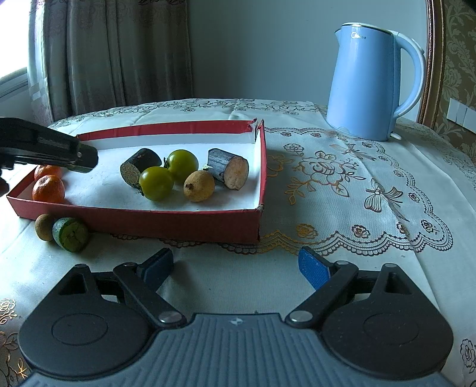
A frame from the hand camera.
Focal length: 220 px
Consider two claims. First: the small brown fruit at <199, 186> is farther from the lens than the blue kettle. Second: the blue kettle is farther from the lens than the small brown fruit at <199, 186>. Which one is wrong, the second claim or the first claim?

The first claim.

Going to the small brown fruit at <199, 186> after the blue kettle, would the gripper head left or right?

Left.

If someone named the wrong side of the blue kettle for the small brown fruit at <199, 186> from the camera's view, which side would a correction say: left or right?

Left.

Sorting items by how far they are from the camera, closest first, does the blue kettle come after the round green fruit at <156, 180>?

Yes.

